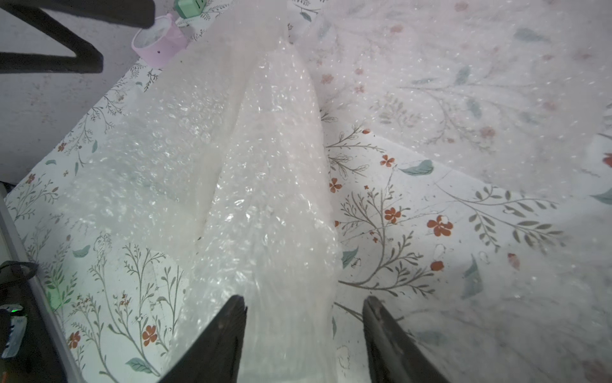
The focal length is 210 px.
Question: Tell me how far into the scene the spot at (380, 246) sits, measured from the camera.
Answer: approx. 17.7 cm

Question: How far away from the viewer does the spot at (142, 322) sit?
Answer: approx. 20.5 cm

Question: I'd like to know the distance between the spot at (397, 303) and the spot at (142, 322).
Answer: approx. 23.4 cm

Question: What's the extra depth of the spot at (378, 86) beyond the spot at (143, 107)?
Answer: approx. 6.0 cm

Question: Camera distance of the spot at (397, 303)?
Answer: approx. 16.0 cm

